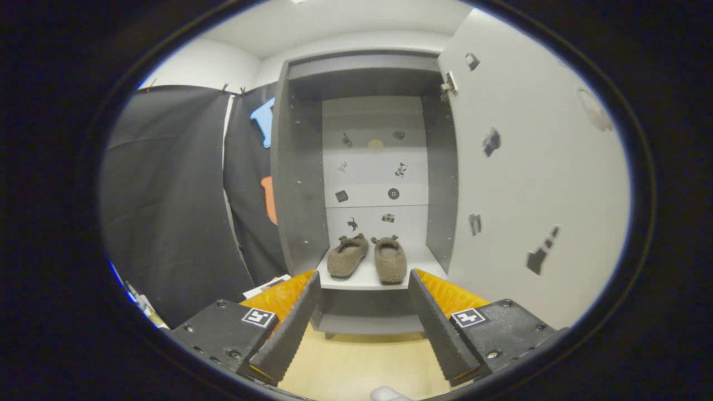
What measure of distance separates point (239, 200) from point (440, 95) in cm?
112.6

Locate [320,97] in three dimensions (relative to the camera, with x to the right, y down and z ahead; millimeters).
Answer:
(-143, -434, 507)

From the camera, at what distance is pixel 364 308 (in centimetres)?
51.7

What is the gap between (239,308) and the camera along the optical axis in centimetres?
6.8

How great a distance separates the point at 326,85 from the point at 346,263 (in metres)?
0.534

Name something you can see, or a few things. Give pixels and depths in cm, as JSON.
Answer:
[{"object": "shoe cabinet", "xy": [295, 184], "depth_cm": 39.0}, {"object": "shoes", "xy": [390, 265], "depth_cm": 37.2}]

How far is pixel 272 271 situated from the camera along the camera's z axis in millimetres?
970

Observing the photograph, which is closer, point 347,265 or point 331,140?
point 347,265

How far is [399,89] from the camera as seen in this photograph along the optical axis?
46.5 cm

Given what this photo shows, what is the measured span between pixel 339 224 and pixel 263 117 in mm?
858

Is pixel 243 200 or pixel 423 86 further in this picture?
pixel 243 200

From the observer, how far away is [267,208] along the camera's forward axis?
0.926 metres

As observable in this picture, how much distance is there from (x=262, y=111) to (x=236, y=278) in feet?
3.839

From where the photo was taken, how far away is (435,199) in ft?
1.666

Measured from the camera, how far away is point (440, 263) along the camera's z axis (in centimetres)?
44.6

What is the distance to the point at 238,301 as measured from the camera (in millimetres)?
809

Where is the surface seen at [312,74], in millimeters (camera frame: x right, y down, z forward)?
(-110, -341, 287)

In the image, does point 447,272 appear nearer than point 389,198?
Yes
